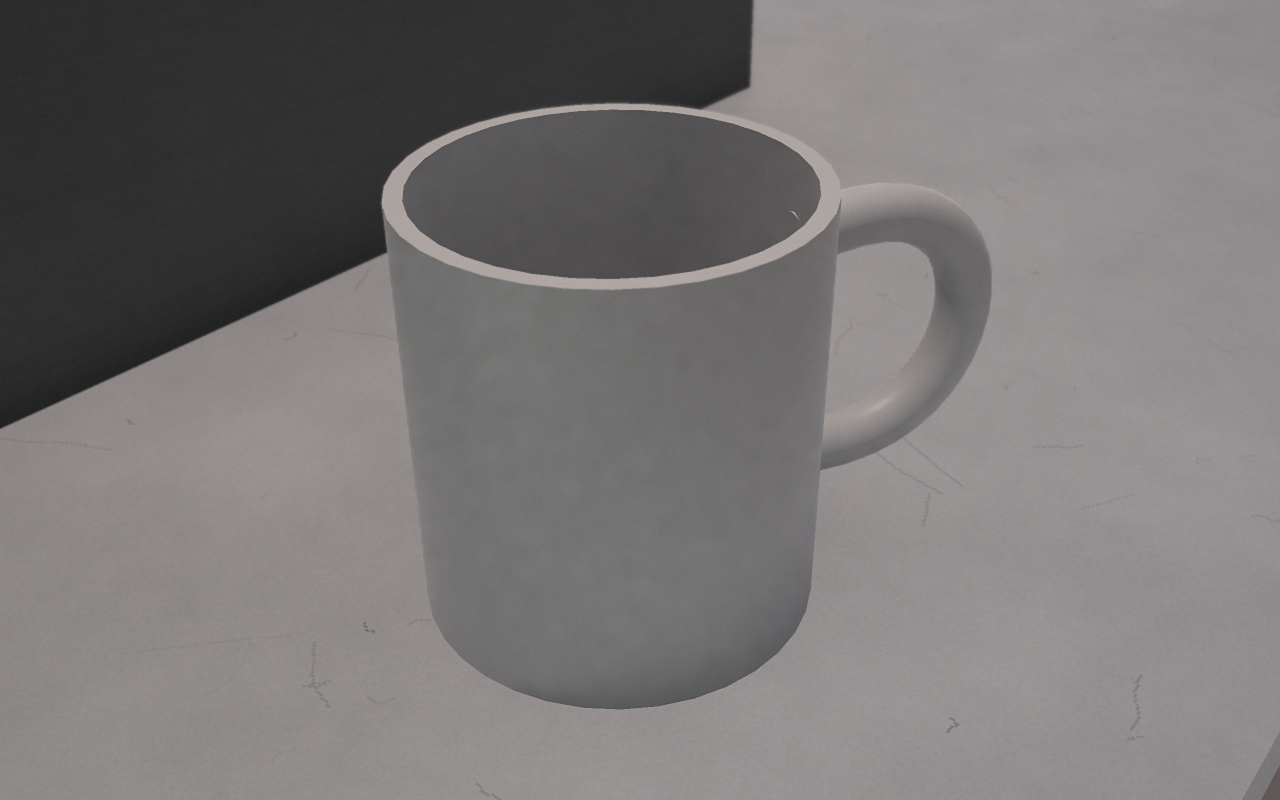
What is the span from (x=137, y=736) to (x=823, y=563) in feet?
0.391

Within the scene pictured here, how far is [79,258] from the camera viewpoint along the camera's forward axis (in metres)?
0.287

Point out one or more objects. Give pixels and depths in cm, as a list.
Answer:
- mug [645, 398]: 18.5 cm

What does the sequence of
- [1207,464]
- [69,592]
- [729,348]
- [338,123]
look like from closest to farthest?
[729,348] < [69,592] < [1207,464] < [338,123]

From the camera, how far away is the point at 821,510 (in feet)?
0.853

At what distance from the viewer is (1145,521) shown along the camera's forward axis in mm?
257

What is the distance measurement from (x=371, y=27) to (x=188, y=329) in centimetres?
8.4

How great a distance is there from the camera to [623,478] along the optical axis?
192 millimetres

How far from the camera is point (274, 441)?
28.1 cm

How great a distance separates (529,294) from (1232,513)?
155 mm

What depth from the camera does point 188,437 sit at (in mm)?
283

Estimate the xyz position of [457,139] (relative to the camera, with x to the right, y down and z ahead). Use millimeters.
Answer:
(-30, -42, 220)

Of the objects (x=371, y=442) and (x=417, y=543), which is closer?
(x=417, y=543)

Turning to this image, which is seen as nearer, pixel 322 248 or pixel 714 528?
pixel 714 528

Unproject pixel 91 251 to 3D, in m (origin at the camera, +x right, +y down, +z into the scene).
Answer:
(-0.117, -0.032, 0.288)

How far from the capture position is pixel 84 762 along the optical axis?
0.208m

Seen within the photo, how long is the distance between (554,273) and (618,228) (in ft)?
0.047

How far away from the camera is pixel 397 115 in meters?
0.342
